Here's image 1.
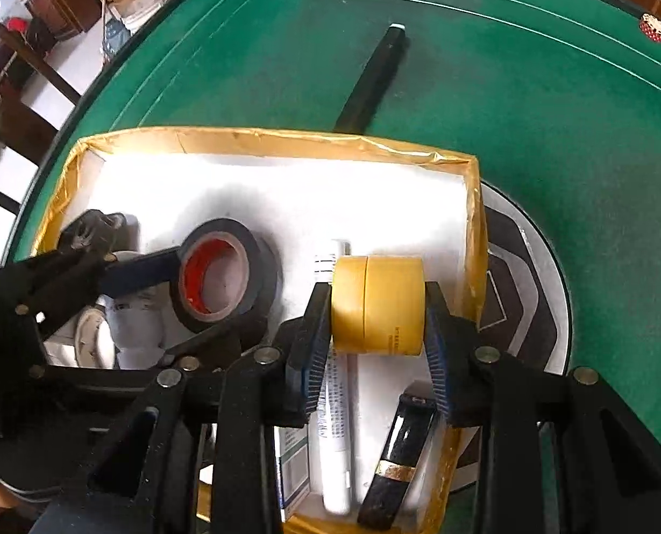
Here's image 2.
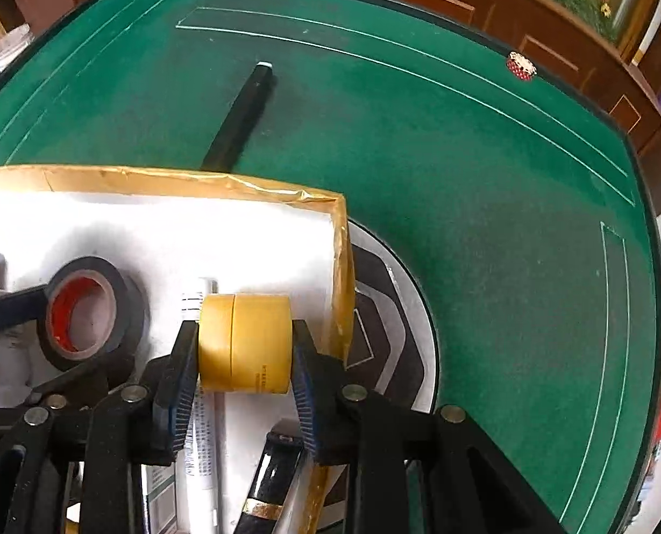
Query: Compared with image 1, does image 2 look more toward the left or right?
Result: right
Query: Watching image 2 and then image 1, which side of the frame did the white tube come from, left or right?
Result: left
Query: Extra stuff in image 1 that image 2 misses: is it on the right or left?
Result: left
